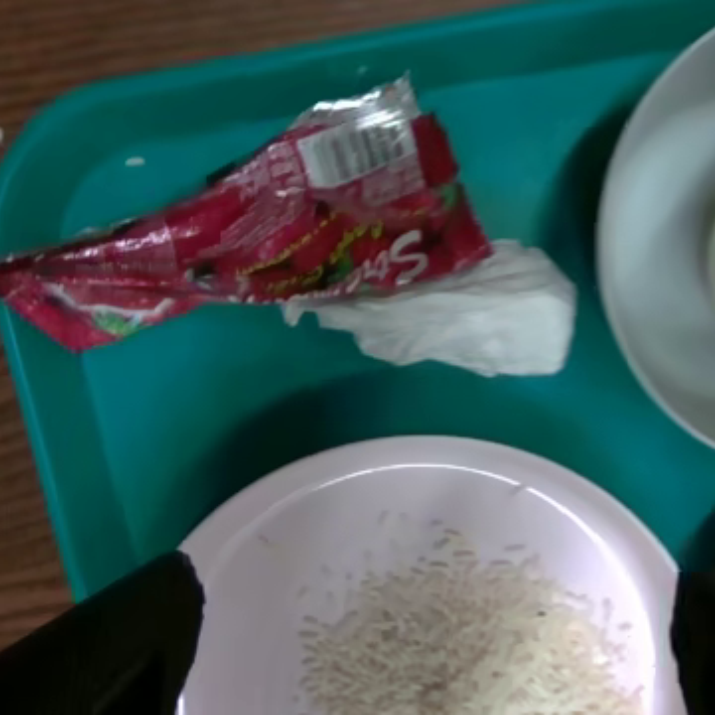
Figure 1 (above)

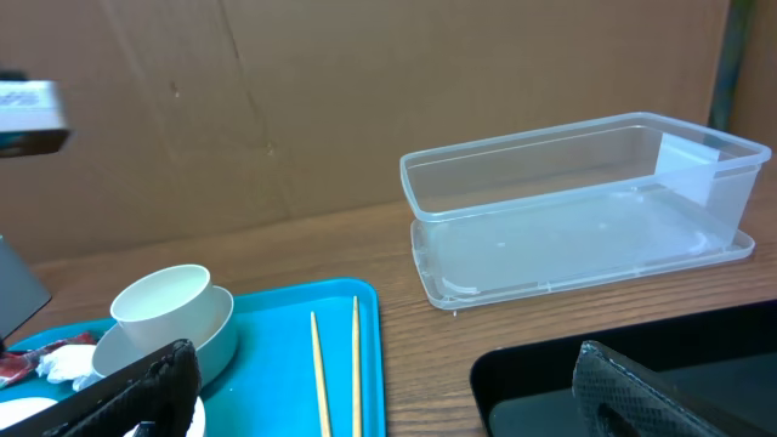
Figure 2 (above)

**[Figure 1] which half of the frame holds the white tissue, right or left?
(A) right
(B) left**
(A)

